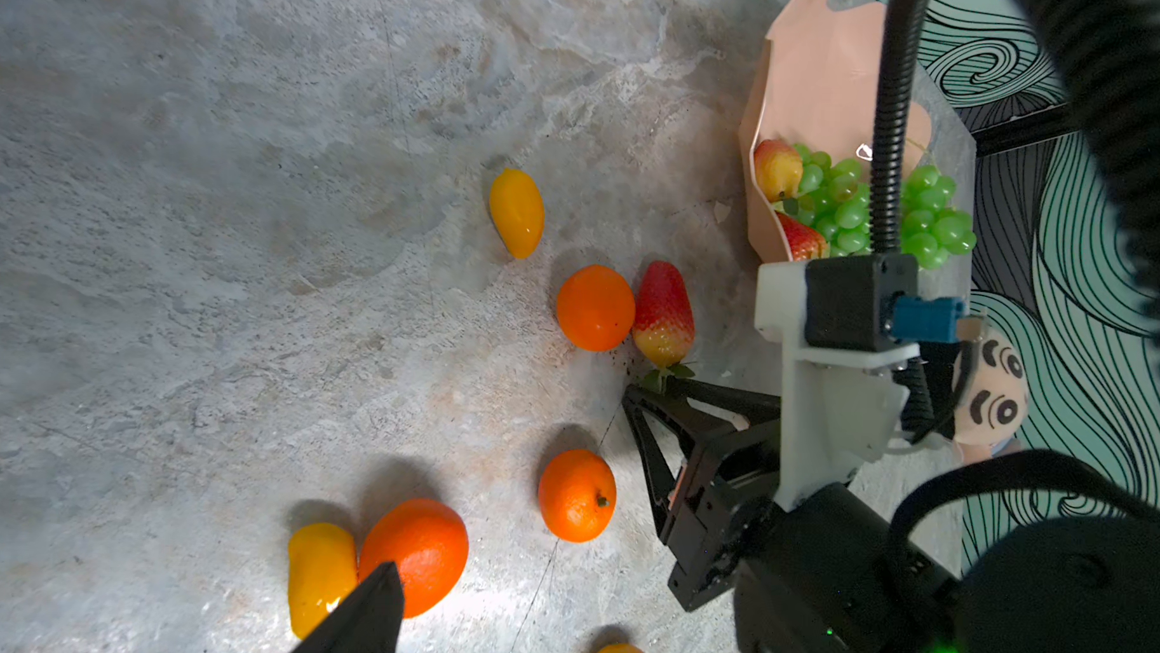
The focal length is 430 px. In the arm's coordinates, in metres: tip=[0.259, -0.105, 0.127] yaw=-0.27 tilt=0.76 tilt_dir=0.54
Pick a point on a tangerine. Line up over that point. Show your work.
Tangerine: pixel (419, 538)
Going straight down, the gripper lands at: (425, 465)
Gap right in the image ~ -0.009 m
Gap up in the image ~ -0.020 m
Image right, in the arm's axes = (cos(yaw), sin(yaw)) = (cos(-0.27), sin(-0.27)) = (0.964, -0.267)
Image up, in the arm's axes = (-sin(yaw), cos(yaw)) = (0.267, 0.964)
Move = gap right * image right + gap up * image up = -0.009 * (0.964, -0.267) + (-0.020) * (0.267, 0.964) = (-0.014, -0.017) m
Target = tip + move = (0.259, -0.105) + (-0.014, -0.017) = (0.245, -0.122) m
Distance to move = sqrt((-0.014)**2 + (-0.017)**2) = 0.022 m
Lined up before the move (within 0.02 m)? 0.022 >= 0.02, so no
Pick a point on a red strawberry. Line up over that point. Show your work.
Red strawberry: pixel (664, 332)
Going straight down, the gripper lands at: (425, 465)
Gap right in the image ~ 0.123 m
Gap up in the image ~ 0.059 m
Image right, in the arm's axes = (cos(yaw), sin(yaw)) = (cos(-0.27), sin(-0.27)) = (0.964, -0.267)
Image up, in the arm's axes = (-sin(yaw), cos(yaw)) = (0.267, 0.964)
Move = gap right * image right + gap up * image up = 0.123 * (0.964, -0.267) + 0.059 * (0.267, 0.964) = (0.134, 0.024) m
Target = tip + move = (0.259, -0.105) + (0.134, 0.024) = (0.393, -0.081) m
Distance to move = sqrt(0.134**2 + 0.024**2) = 0.136 m
Lined up before the move (within 0.02 m)? 0.136 >= 0.02, so no
